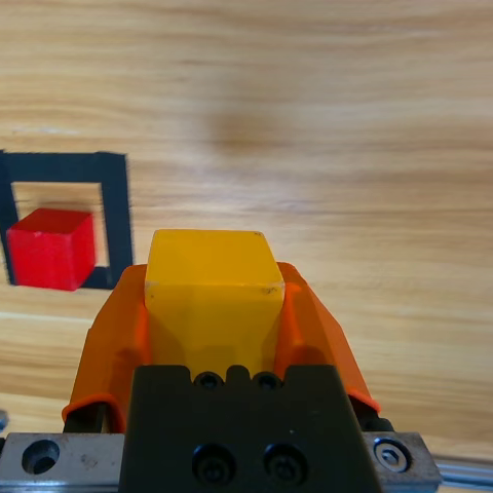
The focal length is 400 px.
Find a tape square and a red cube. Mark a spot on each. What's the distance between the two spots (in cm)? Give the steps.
Tape square: at (115, 194), depth ≈ 26.6 cm
Red cube: at (49, 247), depth ≈ 24.4 cm
Gap across the image ≈ 5.0 cm
Depth gap = 26.6 − 24.4 = 2.2 cm
Distance = √(gap across the image² + depth gap²) = √(5.0² + 2.2²) = 5.5 cm
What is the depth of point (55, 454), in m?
0.073
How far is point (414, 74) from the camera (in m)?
0.211
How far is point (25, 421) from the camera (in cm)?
38.2
